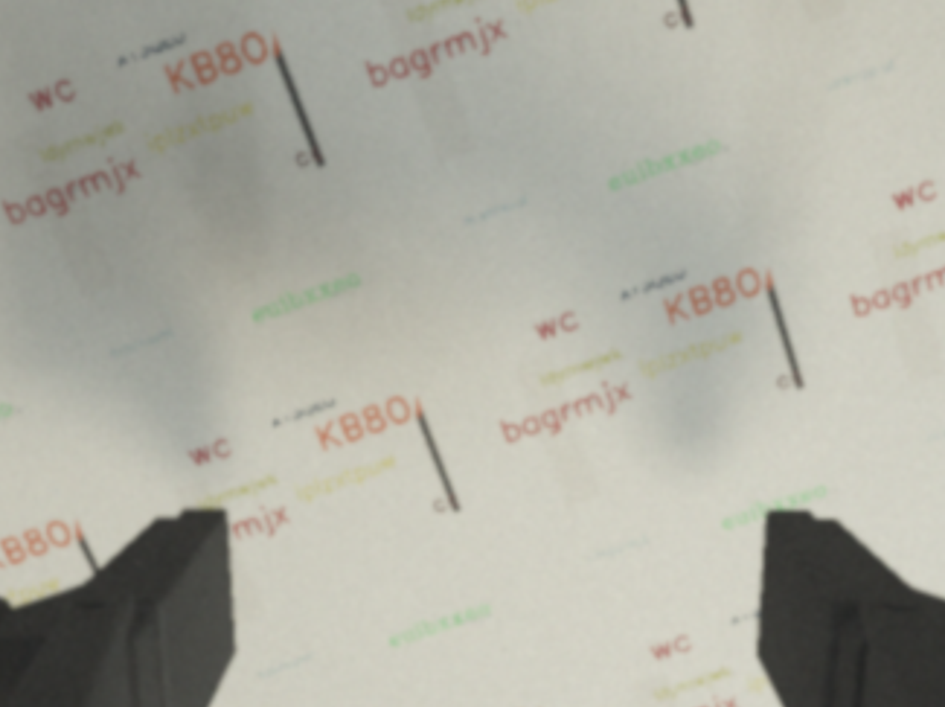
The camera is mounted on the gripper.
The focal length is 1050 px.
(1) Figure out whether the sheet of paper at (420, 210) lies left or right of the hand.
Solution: left
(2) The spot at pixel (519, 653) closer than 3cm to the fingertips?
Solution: no
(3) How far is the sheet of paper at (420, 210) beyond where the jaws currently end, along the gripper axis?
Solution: approximately 3.7cm
